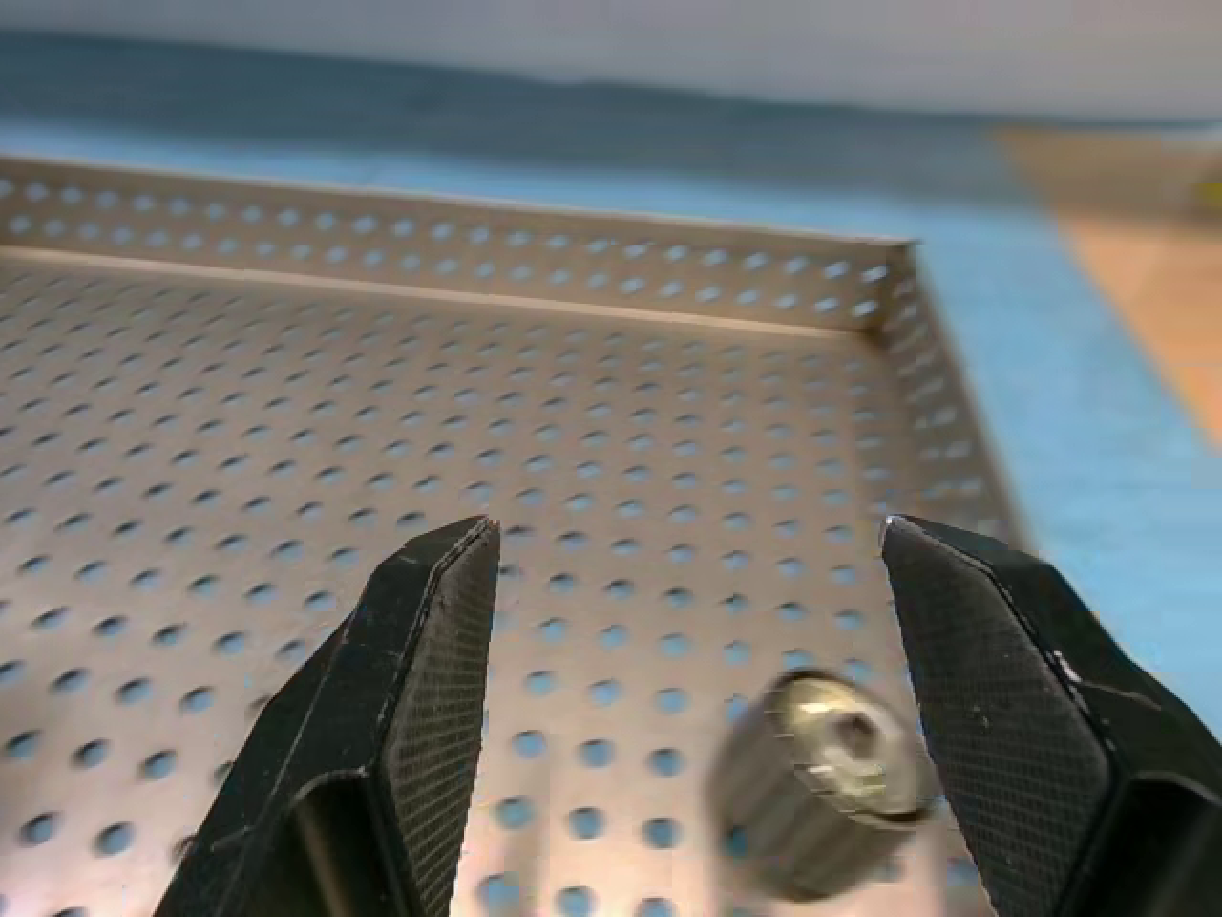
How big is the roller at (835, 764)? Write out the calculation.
True size ≈ 4.0 cm
Opposite edges: (747, 853), (890, 710)
Apparent size = √((890 − 747)² + (853 − 710)²) = 202 px
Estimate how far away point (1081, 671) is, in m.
0.065
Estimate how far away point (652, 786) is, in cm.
15.5
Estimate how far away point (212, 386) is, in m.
0.252
